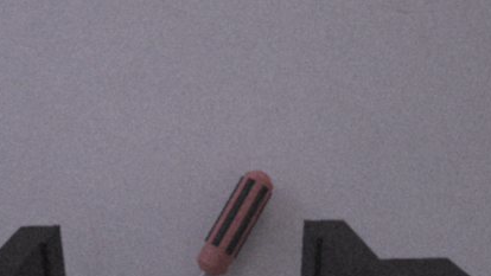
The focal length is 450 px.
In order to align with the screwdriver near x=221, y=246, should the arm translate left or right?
I'd say right.

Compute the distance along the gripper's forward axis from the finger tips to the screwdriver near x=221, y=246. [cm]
Still 0.8 centimeters.

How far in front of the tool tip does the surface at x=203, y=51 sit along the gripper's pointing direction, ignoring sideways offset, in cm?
It's 6.1 centimeters.

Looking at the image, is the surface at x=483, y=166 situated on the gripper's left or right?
I'm going with right.

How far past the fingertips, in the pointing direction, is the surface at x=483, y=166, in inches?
About 1.0 inches along the axis.

